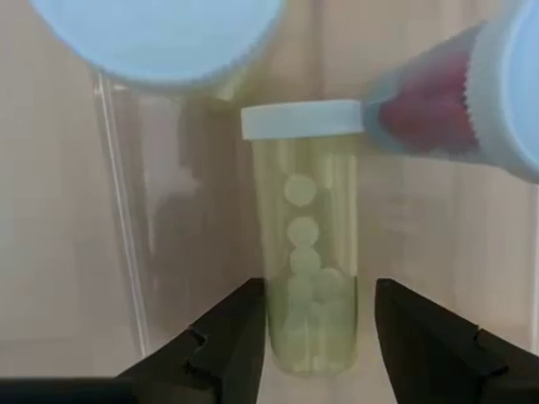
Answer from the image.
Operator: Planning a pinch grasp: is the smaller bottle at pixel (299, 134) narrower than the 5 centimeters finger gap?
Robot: yes
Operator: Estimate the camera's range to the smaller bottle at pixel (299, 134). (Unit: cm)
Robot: roughly 7.8 centimeters
